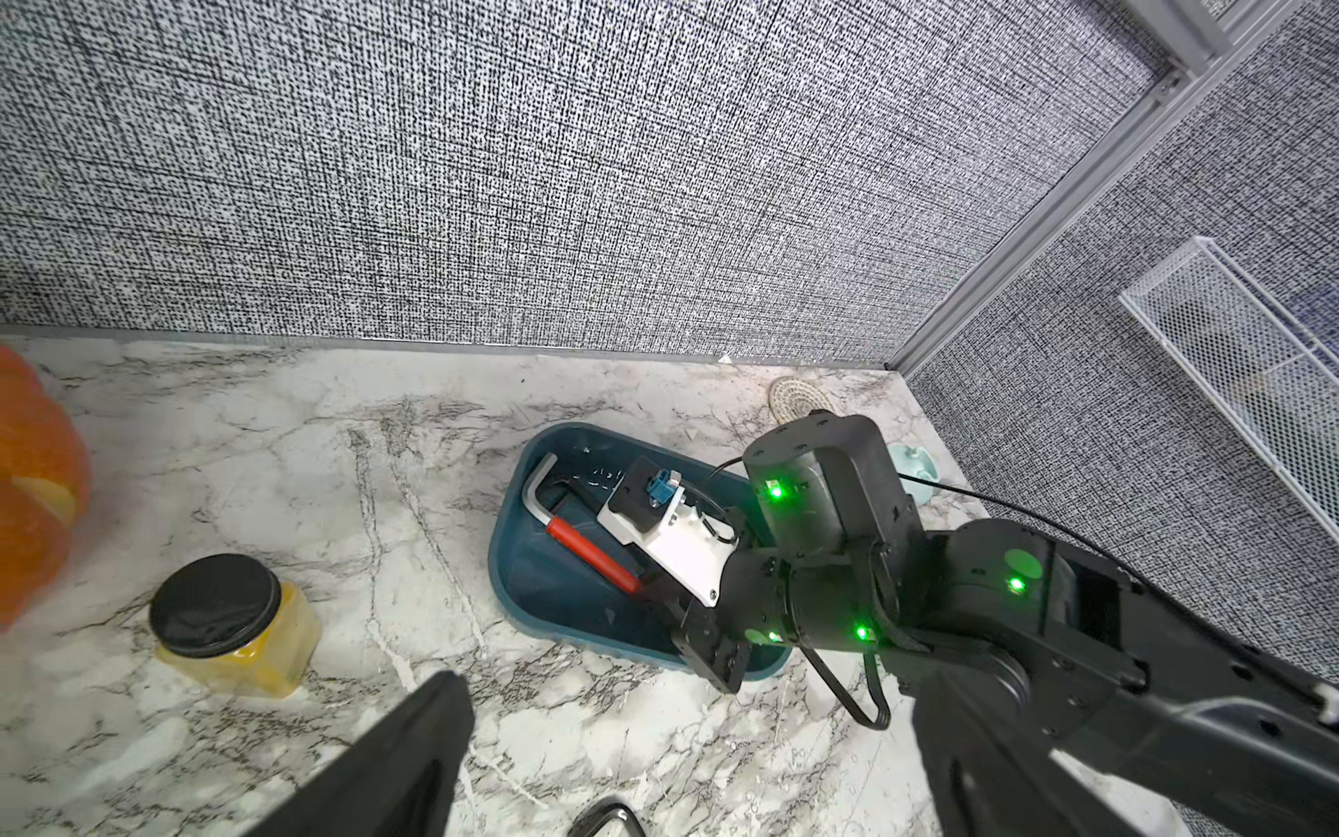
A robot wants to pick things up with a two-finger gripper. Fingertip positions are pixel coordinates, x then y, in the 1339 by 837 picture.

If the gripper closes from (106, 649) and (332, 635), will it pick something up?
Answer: Yes

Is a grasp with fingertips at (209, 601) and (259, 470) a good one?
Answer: No

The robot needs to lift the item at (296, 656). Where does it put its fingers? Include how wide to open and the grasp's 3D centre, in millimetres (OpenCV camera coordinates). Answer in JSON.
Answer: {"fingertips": [[121, 673], [324, 578]], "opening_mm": 77, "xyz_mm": [-226, 91, 234]}

